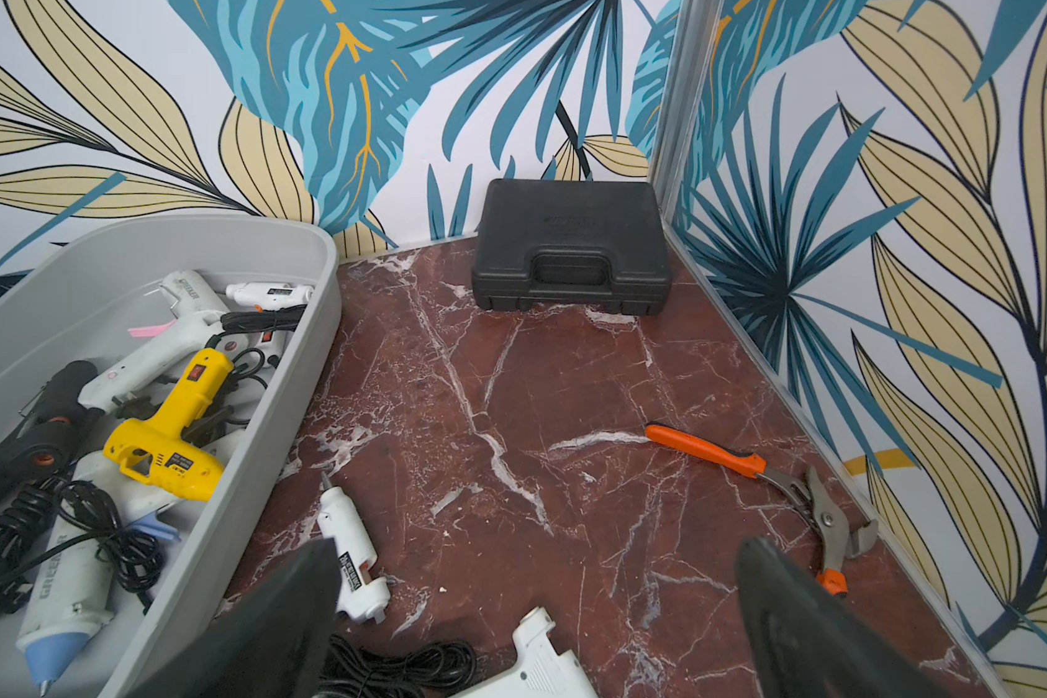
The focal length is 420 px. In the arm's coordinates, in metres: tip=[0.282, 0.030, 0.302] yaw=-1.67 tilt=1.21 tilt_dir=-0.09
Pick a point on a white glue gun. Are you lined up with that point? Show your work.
White glue gun: at (546, 675)
Where the gripper would land if it went straight down: (545, 679)
Gap right in the image: about 0.001 m
Gap up in the image: about 0.002 m
Image right, in the arm's axes = (cos(yaw), sin(yaw)) = (cos(-1.67), sin(-1.67)) = (-0.099, -0.995)
Image up, in the arm's axes = (-sin(yaw), cos(yaw)) = (0.995, -0.099)
Move = gap right * image right + gap up * image up = 0.001 * (-0.099, -0.995) + 0.002 * (0.995, -0.099) = (0.002, -0.001) m
Target = tip + move = (0.282, 0.030) + (0.002, -0.001) = (0.284, 0.029) m
Distance to move = sqrt(0.002^2 + (-0.001)^2) = 0.002 m
Lined up (within 0.02 m)? 0.002 < 0.02, so yes
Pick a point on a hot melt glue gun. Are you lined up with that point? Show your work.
Hot melt glue gun: at (161, 460)
Where the gripper would land if it went straight down: (545, 679)
Gap right in the image: about -0.322 m
Gap up in the image: about 0.129 m
Image right, in the arm's axes = (cos(yaw), sin(yaw)) = (cos(-1.67), sin(-1.67)) = (-0.099, -0.995)
Image up, in the arm's axes = (-sin(yaw), cos(yaw)) = (0.995, -0.099)
Move = gap right * image right + gap up * image up = -0.322 * (-0.099, -0.995) + 0.129 * (0.995, -0.099) = (0.160, 0.308) m
Target = tip + move = (0.282, 0.030) + (0.160, 0.308) = (0.442, 0.338) m
Distance to move = sqrt(0.160^2 + 0.308^2) = 0.347 m
Lined up (within 0.02 m)? 0.347 >= 0.02, so no
